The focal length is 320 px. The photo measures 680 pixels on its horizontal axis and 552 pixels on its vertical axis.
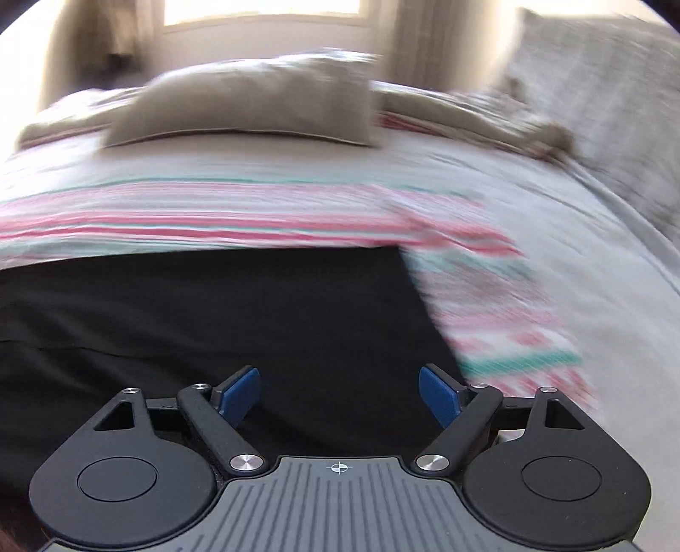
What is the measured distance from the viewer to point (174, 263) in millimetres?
268

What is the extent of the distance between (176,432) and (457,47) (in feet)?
7.753

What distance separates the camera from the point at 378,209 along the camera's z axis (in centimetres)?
37.4

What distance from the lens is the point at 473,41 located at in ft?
4.554

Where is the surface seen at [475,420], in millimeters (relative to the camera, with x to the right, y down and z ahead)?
(36, 33, 76)

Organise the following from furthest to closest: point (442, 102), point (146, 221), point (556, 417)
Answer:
point (442, 102) > point (146, 221) > point (556, 417)

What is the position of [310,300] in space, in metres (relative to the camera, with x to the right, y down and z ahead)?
(-0.024, 0.004, 0.253)

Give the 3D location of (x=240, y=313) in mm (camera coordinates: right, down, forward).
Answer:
(-76, 13, 235)

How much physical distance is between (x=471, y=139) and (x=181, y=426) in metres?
0.874

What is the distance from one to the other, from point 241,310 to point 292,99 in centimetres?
50.7

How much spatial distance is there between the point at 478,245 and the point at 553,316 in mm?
120

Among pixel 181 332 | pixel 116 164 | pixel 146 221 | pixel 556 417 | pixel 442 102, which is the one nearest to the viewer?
pixel 556 417

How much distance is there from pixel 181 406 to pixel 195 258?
222 mm

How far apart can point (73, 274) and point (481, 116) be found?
0.956 meters

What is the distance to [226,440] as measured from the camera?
0.063 metres

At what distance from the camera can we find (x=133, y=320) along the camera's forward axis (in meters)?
0.214

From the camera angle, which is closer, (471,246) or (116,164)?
(471,246)

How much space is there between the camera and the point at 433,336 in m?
0.240

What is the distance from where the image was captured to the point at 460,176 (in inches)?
19.82

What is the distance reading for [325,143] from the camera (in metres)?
0.548

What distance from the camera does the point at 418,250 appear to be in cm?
32.0

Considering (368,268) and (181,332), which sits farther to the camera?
(368,268)
